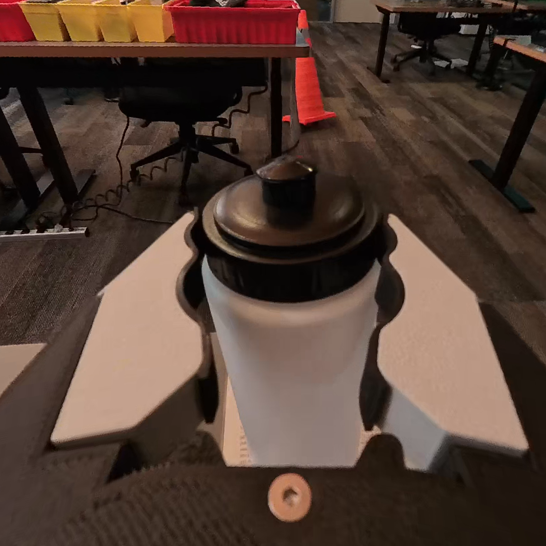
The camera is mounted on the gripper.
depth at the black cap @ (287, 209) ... 0.4 feet.
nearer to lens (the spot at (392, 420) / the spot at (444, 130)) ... The spot at (392, 420).
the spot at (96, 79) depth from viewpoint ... 4.2 feet.
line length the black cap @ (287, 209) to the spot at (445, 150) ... 8.5 feet.
